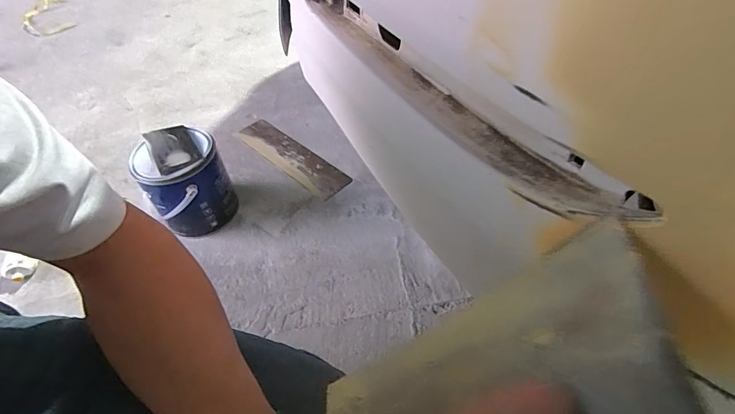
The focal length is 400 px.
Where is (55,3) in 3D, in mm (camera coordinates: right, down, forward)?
(-1221, -797, 1548)

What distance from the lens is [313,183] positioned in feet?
2.871

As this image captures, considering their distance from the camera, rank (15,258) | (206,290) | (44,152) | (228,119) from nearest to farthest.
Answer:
(44,152) < (206,290) < (15,258) < (228,119)

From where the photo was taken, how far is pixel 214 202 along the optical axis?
29.77 inches

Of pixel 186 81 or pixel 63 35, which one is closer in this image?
pixel 186 81

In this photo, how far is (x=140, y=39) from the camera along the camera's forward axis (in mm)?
1358

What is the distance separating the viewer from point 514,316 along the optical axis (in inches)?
4.55

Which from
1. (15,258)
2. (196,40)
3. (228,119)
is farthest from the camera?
(196,40)

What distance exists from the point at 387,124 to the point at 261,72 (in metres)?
1.093

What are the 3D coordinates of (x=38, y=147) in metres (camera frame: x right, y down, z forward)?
(-0.217, -0.039, 0.261)

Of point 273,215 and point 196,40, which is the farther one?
point 196,40

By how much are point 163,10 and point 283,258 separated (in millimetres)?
1252

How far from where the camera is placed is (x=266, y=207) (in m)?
0.834

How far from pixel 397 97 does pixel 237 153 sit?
2.652 ft

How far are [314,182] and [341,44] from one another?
639 millimetres

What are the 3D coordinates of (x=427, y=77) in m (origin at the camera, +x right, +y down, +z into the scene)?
(0.031, -0.068, 0.208)

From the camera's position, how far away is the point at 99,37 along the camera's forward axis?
1.369 m

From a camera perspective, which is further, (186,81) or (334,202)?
(186,81)

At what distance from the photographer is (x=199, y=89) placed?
1.132 metres

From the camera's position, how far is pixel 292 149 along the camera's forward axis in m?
0.944

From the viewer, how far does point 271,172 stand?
2.968ft

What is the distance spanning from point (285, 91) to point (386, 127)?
3.186ft

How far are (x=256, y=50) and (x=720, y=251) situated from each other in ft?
4.368
